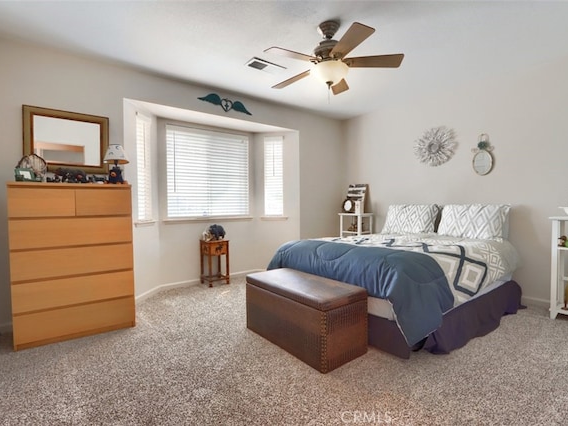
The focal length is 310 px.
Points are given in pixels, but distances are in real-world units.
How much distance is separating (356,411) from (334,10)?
8.28 ft

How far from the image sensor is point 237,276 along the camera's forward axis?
14.8 ft

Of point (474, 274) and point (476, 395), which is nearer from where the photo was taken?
point (476, 395)

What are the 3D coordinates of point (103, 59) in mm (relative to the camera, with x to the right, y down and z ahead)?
(-1712, -1454, 2875)

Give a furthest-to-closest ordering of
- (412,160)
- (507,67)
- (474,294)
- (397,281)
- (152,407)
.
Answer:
(412,160), (507,67), (474,294), (397,281), (152,407)

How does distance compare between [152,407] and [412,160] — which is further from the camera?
[412,160]

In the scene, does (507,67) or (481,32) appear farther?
(507,67)

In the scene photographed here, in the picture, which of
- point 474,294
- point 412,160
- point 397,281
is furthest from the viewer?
point 412,160

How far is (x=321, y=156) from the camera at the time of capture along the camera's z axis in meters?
4.92

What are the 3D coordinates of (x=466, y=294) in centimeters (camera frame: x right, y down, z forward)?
(141, 63, 241)

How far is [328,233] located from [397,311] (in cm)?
307

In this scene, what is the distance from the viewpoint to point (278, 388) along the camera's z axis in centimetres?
179

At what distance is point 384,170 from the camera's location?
4.61 meters

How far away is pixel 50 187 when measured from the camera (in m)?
2.33

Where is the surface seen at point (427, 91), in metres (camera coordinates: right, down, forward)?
(1.78, -1.51, 3.86)

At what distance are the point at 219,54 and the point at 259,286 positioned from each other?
2114mm

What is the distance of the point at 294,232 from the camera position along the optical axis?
4712 mm

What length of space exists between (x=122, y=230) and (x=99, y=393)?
130 centimetres

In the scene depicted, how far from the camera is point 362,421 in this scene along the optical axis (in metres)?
1.52

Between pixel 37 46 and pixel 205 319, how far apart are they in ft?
9.32

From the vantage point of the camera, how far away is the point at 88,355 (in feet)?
7.14

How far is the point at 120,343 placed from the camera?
2371 mm

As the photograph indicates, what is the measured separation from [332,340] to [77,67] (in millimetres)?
3225
